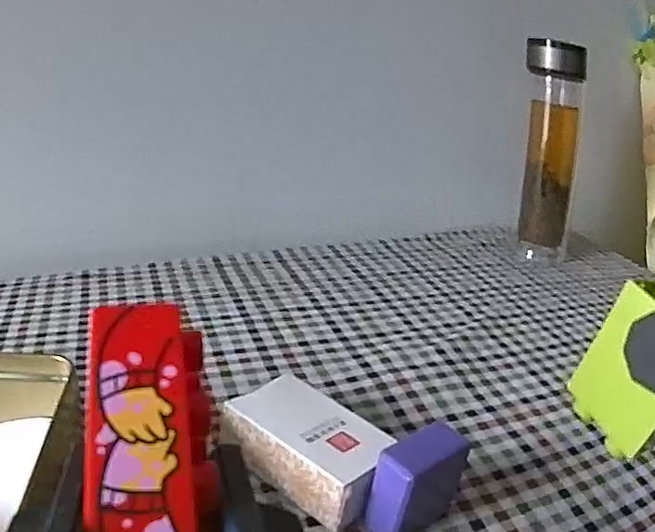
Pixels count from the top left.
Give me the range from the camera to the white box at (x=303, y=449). Approximately 0.213 meters.
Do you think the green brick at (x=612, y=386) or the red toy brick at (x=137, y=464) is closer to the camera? Should be the red toy brick.
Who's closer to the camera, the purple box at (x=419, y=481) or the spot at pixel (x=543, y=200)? The purple box at (x=419, y=481) is closer to the camera.
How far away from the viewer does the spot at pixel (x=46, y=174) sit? I'd say 0.401 meters.
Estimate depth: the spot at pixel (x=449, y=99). Looks like 0.539 meters.
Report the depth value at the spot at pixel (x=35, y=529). 0.074 meters or so.
